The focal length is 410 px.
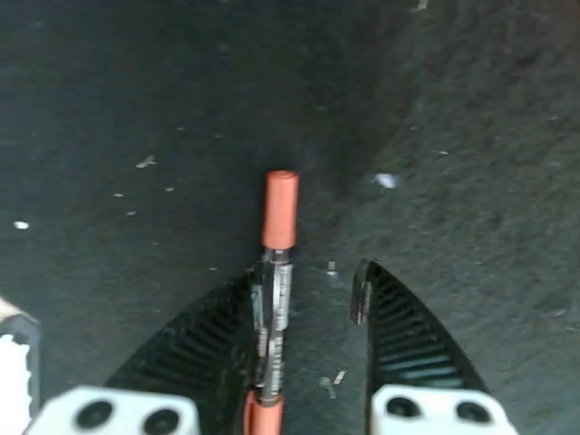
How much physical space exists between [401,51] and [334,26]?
0.073 feet

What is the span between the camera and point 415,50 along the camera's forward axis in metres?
0.130

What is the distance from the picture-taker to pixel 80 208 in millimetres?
151

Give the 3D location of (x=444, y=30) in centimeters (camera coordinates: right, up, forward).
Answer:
(4.5, 5.8, 12.7)

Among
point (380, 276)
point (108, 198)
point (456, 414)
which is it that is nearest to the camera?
point (456, 414)

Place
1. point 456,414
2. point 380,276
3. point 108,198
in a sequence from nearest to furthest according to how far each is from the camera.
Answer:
point 456,414 < point 380,276 < point 108,198

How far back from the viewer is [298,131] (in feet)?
0.460

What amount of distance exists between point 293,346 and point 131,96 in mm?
117

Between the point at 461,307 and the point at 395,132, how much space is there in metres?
0.079

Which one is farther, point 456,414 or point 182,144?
point 182,144

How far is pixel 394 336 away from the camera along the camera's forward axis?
9.8 centimetres

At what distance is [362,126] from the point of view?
13.9cm

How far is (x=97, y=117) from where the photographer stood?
13.8 centimetres

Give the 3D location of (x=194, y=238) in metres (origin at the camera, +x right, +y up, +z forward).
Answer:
(-0.040, -0.008, 0.156)

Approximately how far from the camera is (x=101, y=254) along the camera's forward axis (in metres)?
0.158

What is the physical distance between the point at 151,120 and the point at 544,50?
12.8cm

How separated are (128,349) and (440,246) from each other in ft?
0.449

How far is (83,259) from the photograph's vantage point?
0.159 meters

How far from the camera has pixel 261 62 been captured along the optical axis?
131 mm

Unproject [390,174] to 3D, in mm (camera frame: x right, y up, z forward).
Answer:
(32, 15, 146)

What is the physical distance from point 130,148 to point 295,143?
0.189ft

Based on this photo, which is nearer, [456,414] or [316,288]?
[456,414]

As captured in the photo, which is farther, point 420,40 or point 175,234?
point 175,234
